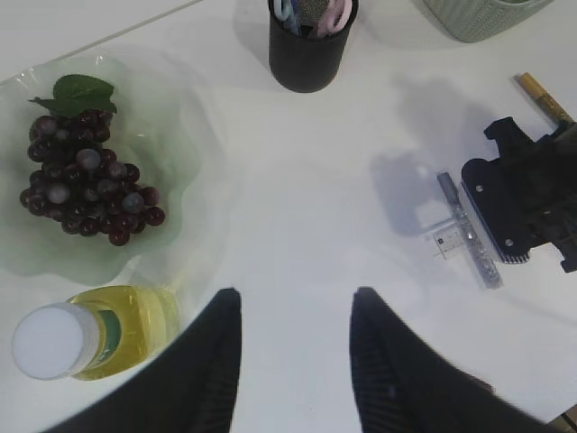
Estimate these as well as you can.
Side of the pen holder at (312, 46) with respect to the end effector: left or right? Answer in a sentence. The lateral correction needed for the pen holder at (312, 46) is to the right.
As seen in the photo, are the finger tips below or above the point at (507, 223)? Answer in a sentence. The finger tips appear below the point at (507, 223) in the photo.
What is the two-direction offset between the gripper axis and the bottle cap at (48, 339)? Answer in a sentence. It's 5.2 in left and 3.2 in down in the gripper's frame.
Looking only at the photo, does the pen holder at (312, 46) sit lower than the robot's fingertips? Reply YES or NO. NO.
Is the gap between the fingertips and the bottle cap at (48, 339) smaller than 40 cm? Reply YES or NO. YES
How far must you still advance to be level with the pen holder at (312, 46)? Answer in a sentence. The approach depth from the fingertips to the pen holder at (312, 46) is about 13.2 in.
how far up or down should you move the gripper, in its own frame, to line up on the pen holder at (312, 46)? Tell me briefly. You'd move 2.3 in up.
